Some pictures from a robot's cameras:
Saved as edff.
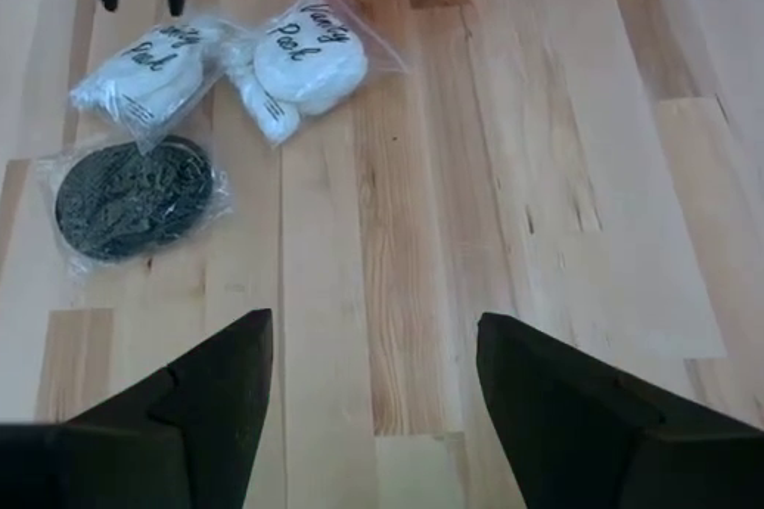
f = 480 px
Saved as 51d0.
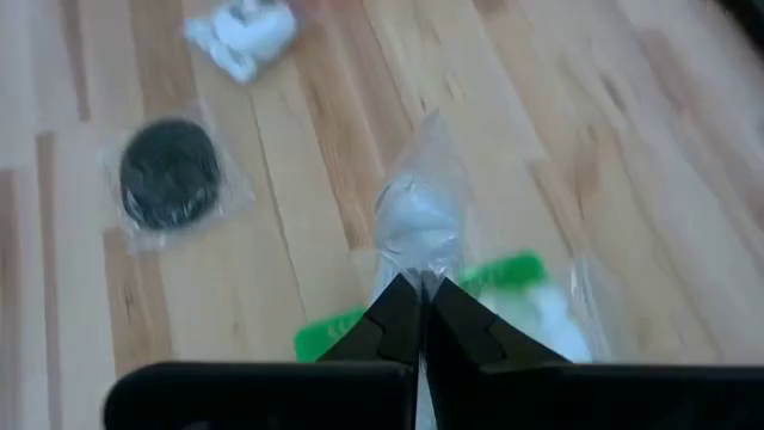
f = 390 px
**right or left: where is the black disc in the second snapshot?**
left

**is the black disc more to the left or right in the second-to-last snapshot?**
left

